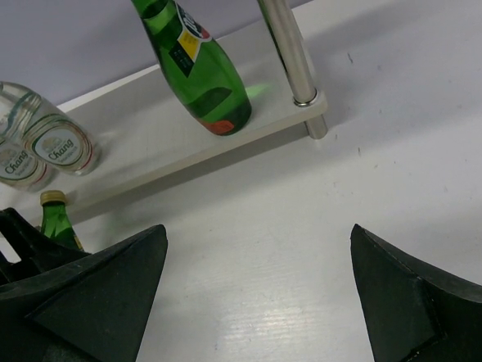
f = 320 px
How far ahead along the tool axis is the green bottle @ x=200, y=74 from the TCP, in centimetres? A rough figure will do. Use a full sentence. The forward offset of the green bottle @ x=200, y=74 from the gripper's fingertips along the gripper's pointing direction is 19cm.
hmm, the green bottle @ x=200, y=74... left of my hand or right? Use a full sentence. To reach the green bottle @ x=200, y=74, the hand has to go left.
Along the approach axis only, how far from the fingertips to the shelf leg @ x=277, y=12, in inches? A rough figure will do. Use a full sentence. Measured along the approach axis, the fingertips are short of the shelf leg @ x=277, y=12 by 8in.
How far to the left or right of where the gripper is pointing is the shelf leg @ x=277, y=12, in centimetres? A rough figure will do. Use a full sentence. The lateral offset of the shelf leg @ x=277, y=12 from the gripper fingertips is 1cm right.
